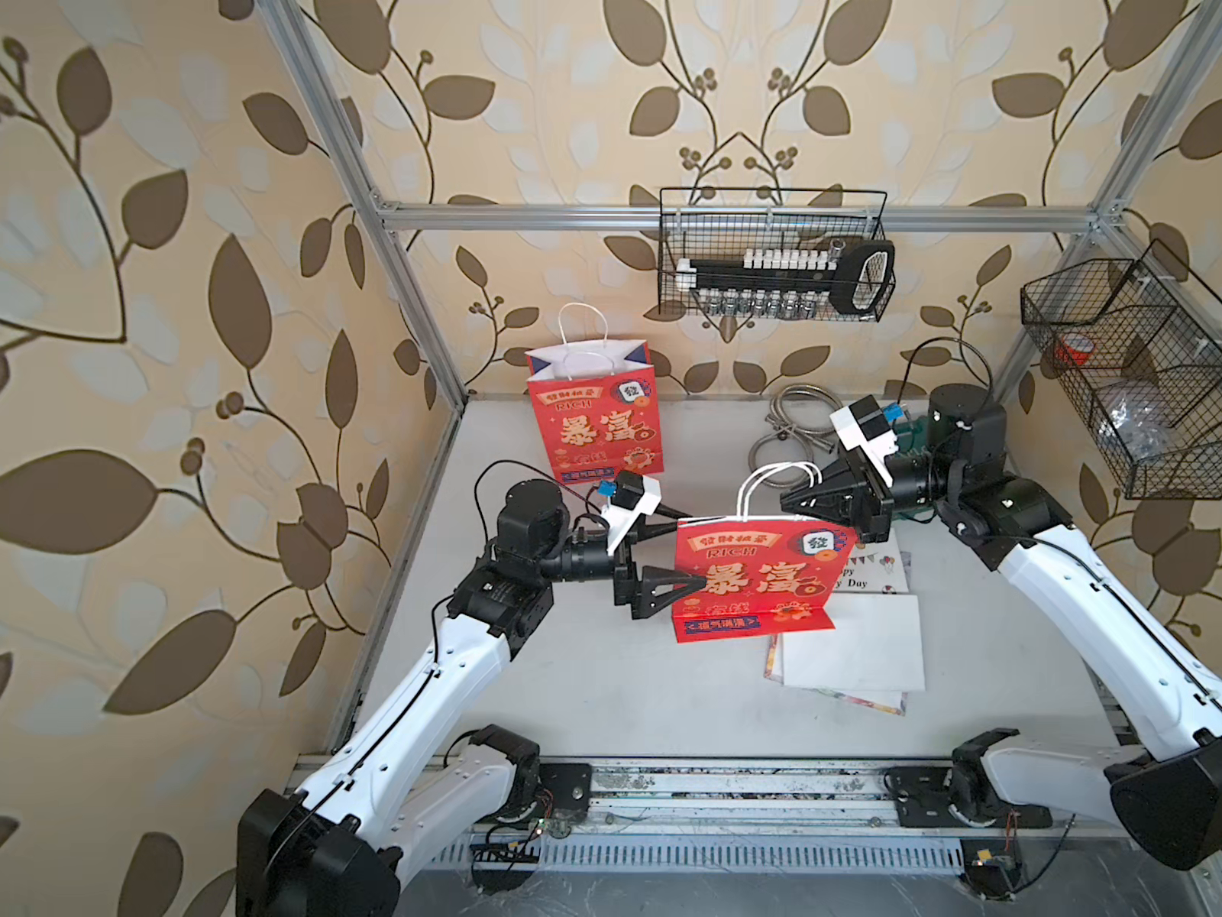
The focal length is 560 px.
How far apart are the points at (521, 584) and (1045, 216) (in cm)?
98.6
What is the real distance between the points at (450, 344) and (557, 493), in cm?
73.9
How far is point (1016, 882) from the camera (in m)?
0.702
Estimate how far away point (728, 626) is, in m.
0.740
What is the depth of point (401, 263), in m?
0.996
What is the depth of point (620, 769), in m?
0.788
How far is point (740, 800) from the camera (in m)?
0.763
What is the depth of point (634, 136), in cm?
84.9
